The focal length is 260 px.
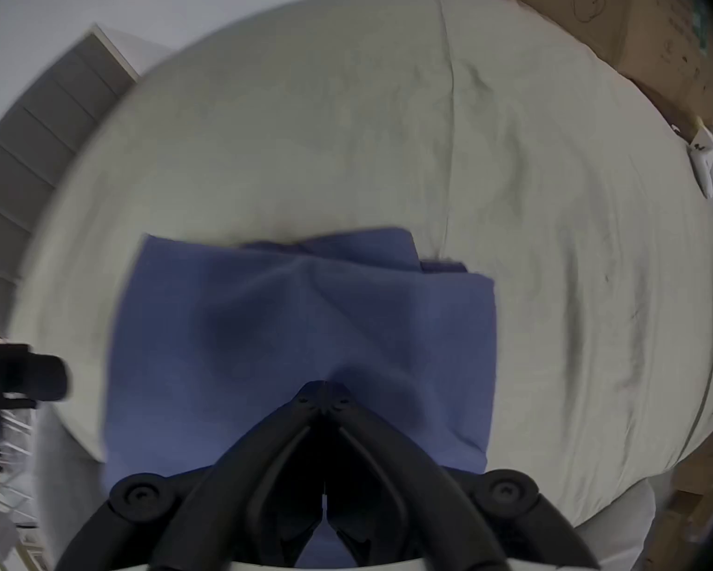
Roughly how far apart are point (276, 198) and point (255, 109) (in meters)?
0.153

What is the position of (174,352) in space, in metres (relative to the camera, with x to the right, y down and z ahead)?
(-0.135, 0.053, 0.164)

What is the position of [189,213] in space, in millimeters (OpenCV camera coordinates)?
(-151, -66, 202)

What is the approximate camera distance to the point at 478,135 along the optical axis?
7.48 inches

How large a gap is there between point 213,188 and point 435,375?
23.5cm

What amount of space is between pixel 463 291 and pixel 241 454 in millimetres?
139

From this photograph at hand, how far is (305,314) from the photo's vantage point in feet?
0.530

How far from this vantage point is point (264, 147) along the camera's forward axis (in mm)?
217

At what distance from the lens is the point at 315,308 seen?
161mm

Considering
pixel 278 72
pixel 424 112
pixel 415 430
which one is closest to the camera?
pixel 415 430

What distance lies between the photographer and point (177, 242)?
0.193m

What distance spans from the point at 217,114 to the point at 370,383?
0.349m

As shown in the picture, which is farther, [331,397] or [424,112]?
[424,112]

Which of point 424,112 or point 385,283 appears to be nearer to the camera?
point 385,283

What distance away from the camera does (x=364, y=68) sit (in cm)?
24.7

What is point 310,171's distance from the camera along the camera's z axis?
19.7cm

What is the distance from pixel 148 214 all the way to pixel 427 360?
0.292 metres

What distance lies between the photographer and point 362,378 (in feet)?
0.481

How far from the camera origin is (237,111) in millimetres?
251

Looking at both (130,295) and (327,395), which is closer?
(327,395)

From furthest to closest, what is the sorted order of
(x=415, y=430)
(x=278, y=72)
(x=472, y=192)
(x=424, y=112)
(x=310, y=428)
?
(x=278, y=72), (x=424, y=112), (x=472, y=192), (x=415, y=430), (x=310, y=428)

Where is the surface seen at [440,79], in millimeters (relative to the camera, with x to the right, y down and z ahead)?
(100, -220, 223)

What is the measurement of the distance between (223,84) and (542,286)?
47.0cm
